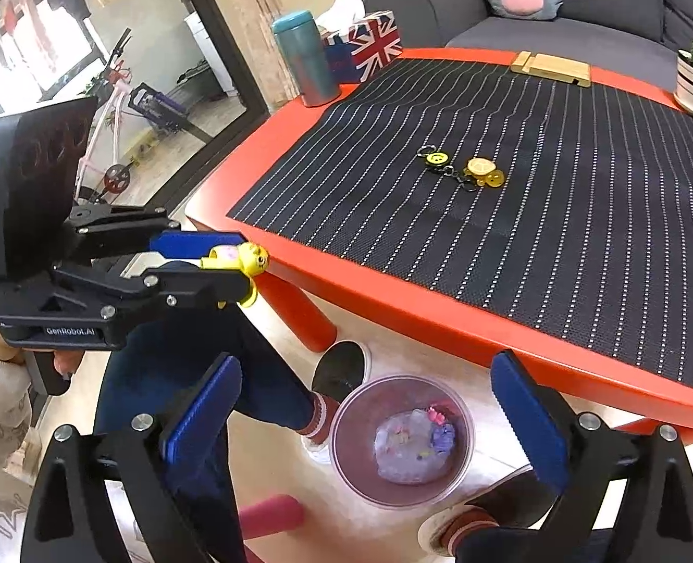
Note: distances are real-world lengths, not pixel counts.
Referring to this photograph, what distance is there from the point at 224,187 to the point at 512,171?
0.351 meters

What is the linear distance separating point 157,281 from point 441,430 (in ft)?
1.781

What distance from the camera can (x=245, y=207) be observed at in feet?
1.158

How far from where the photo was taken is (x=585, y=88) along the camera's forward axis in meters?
0.299

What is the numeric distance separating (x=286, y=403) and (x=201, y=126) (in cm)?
219.4

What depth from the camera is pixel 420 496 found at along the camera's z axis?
15.64 inches

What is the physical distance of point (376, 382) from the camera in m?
0.463

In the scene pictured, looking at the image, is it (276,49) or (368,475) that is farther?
(276,49)

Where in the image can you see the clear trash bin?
(359, 484)

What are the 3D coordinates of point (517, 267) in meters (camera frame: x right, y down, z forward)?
(0.122, -0.009, 0.206)

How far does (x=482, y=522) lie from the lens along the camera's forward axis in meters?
0.347

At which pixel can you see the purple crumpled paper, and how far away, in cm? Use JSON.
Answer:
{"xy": [443, 434], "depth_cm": 51.5}

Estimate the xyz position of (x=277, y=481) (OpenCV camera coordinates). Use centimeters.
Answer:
(-16.0, 45.0, 61.0)

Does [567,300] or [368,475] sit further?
[368,475]

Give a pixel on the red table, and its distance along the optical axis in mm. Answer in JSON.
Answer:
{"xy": [468, 318], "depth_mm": 199}

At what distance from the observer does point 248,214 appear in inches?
13.52

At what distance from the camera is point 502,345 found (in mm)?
183

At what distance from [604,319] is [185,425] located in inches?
9.17

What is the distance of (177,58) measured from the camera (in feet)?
6.785

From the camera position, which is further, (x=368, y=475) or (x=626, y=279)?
(x=368, y=475)
